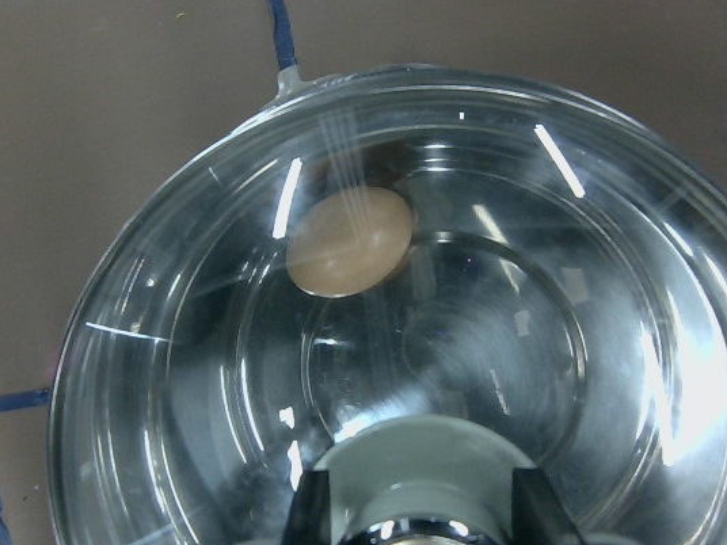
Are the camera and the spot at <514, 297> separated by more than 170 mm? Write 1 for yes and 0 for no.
1
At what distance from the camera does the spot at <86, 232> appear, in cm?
Its depth is about 36.4 cm.
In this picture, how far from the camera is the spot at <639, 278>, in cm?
The depth is 24.5 cm.
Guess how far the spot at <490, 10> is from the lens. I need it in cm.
Somewhere near 31.4 cm.
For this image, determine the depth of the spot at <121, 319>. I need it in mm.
The camera is 222 mm from the spot at <121, 319>.
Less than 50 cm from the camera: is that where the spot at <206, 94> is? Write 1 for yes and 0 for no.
1
